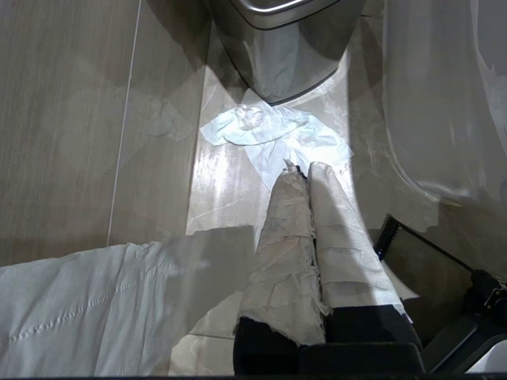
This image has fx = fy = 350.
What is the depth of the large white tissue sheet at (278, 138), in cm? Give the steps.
Real size ≈ 13.5 cm
Edges: (255, 168), (300, 110)
Apparent size = √((300 − 255)² + (168 − 110)²) = 73 px
Distance = focal length × real size ÷ apparent size = 350 × 13.5 ÷ 73 = 64.7 cm
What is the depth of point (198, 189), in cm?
63.3
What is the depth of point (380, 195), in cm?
64.3
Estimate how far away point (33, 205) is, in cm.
25.3
